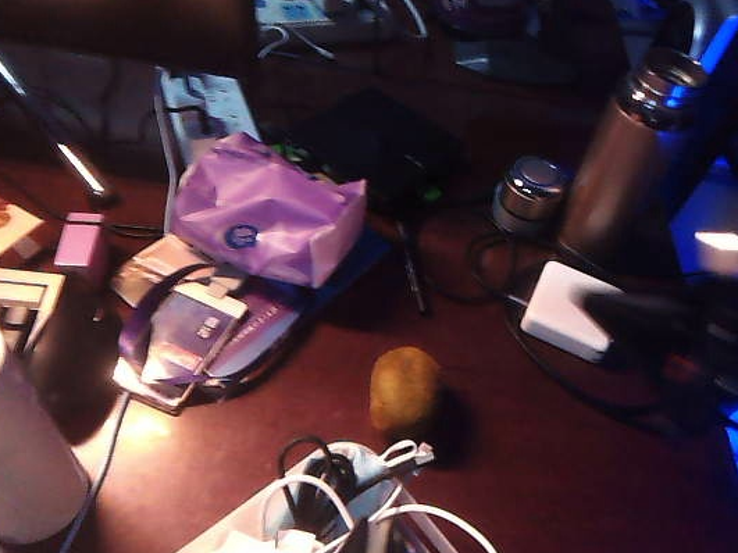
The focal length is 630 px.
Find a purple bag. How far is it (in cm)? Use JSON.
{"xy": [270, 220], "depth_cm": 51.7}
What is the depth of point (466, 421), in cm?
52.4
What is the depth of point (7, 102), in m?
0.655
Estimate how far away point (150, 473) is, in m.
0.456
